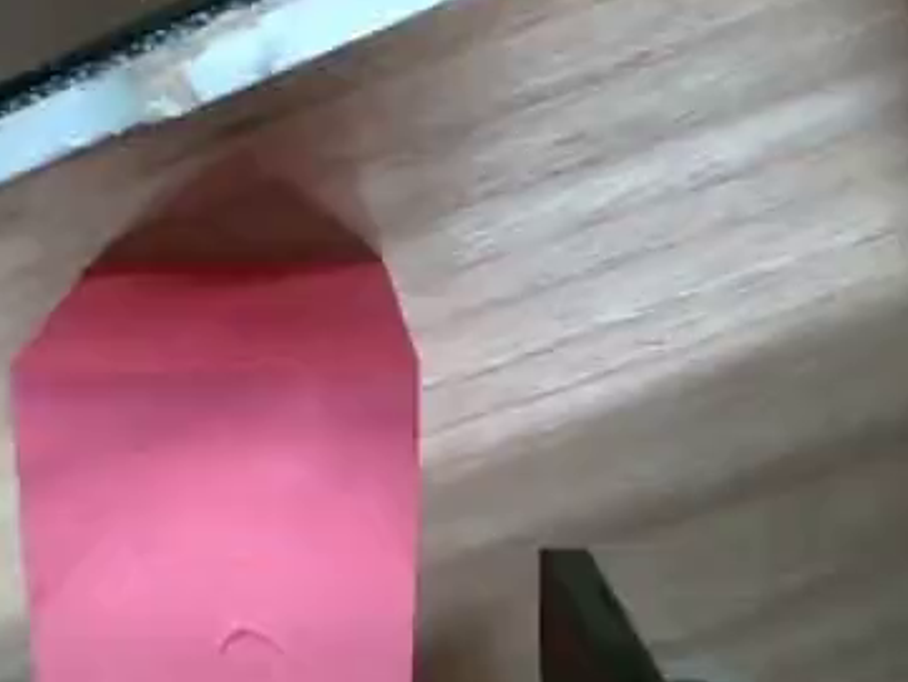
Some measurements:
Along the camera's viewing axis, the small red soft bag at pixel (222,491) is 140 millimeters out.
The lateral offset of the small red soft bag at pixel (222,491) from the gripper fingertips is 5 millimeters left.
